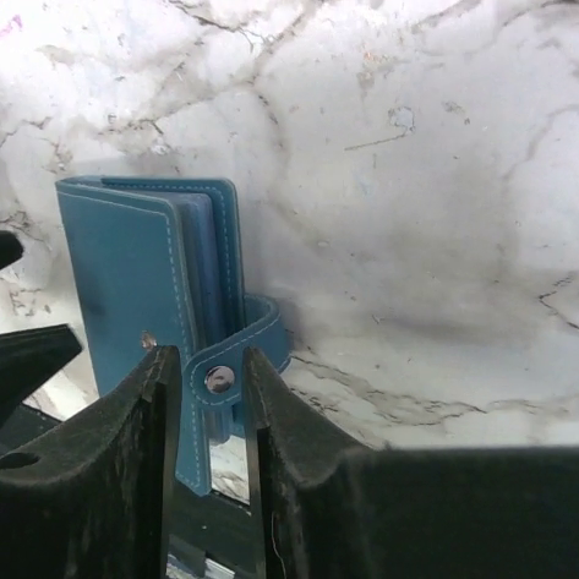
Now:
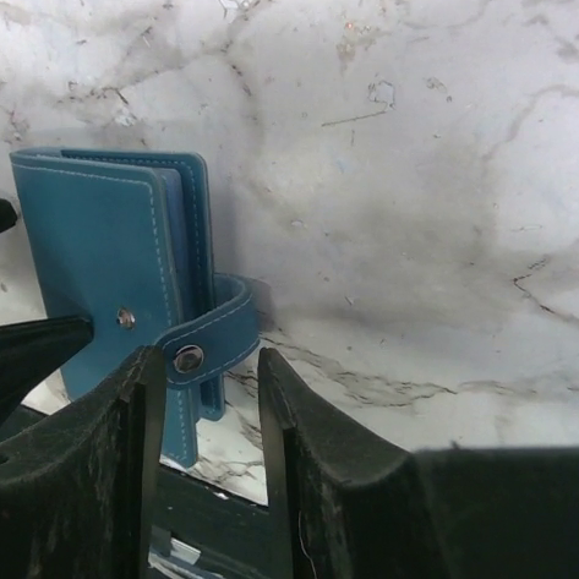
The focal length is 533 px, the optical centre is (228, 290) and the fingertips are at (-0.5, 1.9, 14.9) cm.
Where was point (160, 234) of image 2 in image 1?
[176, 262]
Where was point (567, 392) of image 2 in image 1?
out of view
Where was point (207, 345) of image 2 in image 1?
[235, 362]
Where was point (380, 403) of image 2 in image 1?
[409, 422]
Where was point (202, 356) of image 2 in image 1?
[233, 377]
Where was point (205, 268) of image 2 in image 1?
[235, 289]
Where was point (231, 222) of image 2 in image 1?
[261, 244]
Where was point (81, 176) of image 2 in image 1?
[111, 205]
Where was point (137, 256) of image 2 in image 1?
[156, 283]
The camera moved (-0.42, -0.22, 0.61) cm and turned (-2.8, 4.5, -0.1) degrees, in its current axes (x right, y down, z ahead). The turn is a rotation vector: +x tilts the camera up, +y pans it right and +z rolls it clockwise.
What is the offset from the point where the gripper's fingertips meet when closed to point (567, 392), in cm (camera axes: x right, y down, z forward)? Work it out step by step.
In image 1: out of view, so can't triangulate
Depth by eye ≈ 14.3 cm
Right of the camera = (x − centre x) × depth / focal length = (567 − 228) × 14.3 / 533 = 9.1 cm
Down from the camera = (y − centre y) × depth / focal length = (392 − 290) × 14.3 / 533 = 2.7 cm
Offset = (right, down, depth) − fingertips = (9.1, 2.7, 14.3) − (-0.5, 1.9, 14.9) = (9.6, 0.8, -0.6) cm
Between the fingers? no
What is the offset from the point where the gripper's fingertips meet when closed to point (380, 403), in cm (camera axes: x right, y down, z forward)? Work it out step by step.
In image 1: (409, 422)
Lens distortion: small
With the camera's turn undone = (409, 422) rotated by (2.8, -4.5, 0.1) degrees = (362, 392)
Disparity in x = 362 − 380 = -18 px
Pixels from centre = 362 − 228 = 134 px
Depth = (focal length × move right − pixels from centre × move ahead) / disparity = (533 × (-0.42) − 134 × 0.61) / (-18) = (-223.86 − 81.74) / (-18) = -305.6 / (-18) = 17.0 cm
Right of the camera = (x − centre x) × depth / focal length = (380 − 228) × 17.0 / 533 = 4.8 cm
Down from the camera = (y − centre y) × depth / focal length = (403 − 290) × 17.0 / 533 = 3.6 cm
Offset = (right, down, depth) − fingertips = (4.8, 3.6, 17.0) − (-0.5, 1.9, 14.9) = (5.3, 1.7, 2.1) cm
Between the fingers? no
